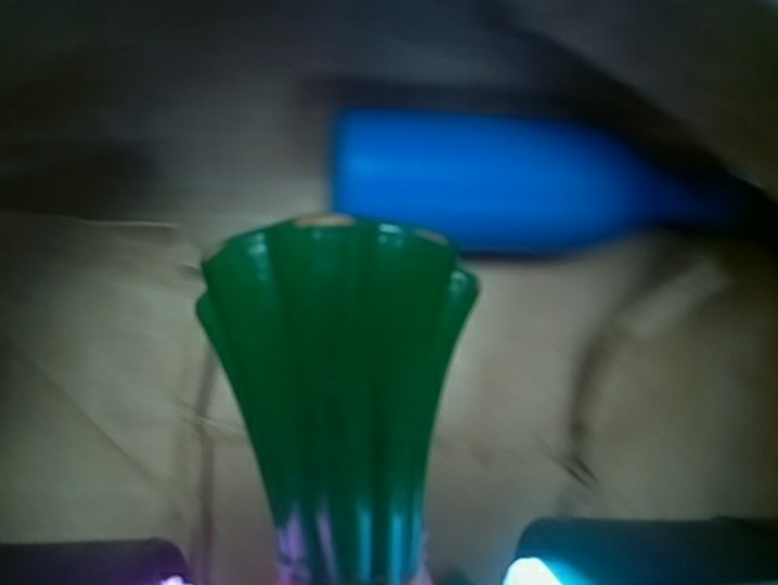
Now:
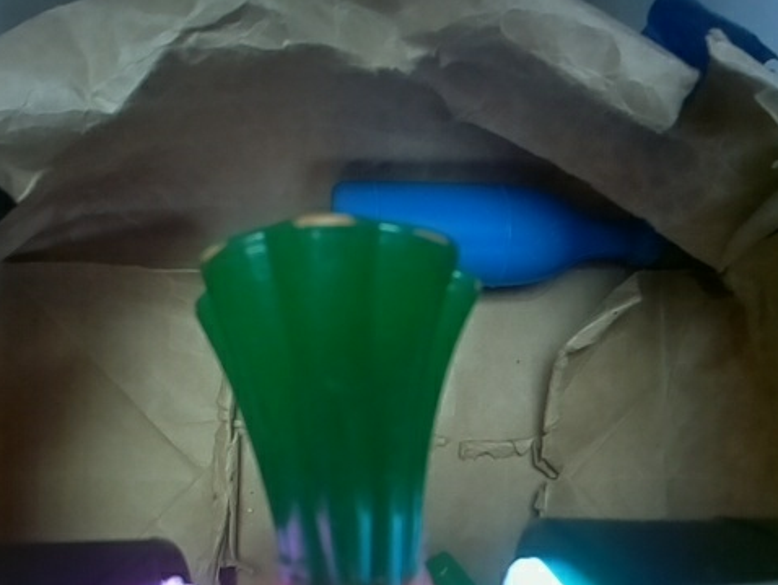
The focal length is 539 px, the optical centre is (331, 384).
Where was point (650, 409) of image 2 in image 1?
[700, 404]
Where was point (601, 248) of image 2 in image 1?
[665, 210]
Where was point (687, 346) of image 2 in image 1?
[746, 331]
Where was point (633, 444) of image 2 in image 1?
[680, 444]
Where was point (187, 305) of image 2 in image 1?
[138, 271]
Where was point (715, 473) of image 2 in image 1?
[766, 478]
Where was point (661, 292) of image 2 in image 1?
[721, 266]
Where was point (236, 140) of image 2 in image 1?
[207, 44]
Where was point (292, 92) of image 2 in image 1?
out of view
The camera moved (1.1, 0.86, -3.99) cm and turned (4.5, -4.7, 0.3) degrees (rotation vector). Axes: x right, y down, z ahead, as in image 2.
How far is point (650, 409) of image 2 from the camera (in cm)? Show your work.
Same point in image 1: (700, 404)
Lens distortion: too large to triangulate
Estimated depth ≈ 18.7 cm
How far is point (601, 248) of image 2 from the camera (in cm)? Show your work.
Same point in image 1: (665, 210)
Lens distortion: too large to triangulate
Estimated depth ≈ 17.3 cm
